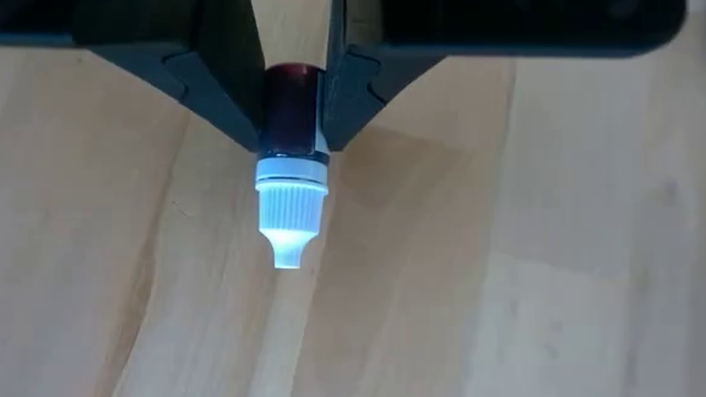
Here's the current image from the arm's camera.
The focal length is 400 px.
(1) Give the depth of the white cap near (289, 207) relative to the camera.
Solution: 9.7 centimeters or so.
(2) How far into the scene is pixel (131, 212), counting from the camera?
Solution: Pixel (131, 212) sits about 10.7 centimeters away.
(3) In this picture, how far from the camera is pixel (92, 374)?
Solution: 10.0 centimeters from the camera.
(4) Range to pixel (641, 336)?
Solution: Roughly 12.2 centimeters.
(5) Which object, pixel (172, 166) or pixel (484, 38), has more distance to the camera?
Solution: Pixel (172, 166) lies farther out.
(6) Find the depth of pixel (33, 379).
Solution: Roughly 9.8 centimeters.
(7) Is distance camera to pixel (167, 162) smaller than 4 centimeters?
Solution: No
